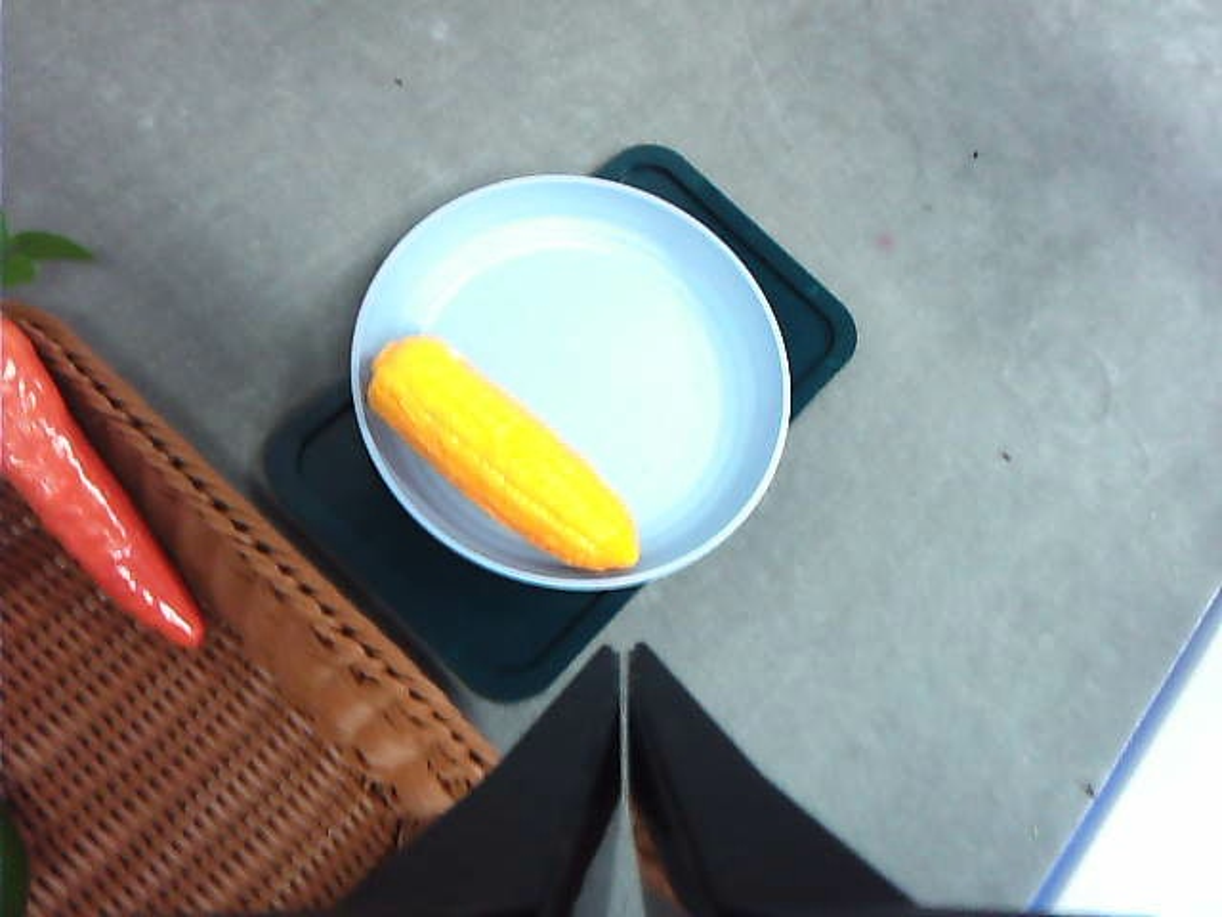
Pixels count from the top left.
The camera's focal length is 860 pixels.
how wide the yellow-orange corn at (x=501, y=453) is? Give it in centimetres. 4.4
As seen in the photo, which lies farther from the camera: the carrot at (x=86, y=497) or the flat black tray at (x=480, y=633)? flat black tray
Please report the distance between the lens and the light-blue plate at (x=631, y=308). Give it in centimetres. 43.9
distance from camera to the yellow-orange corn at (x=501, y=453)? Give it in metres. 0.361
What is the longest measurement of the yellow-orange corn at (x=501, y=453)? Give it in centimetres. 14.1
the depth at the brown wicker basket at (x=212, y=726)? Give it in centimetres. 34.1
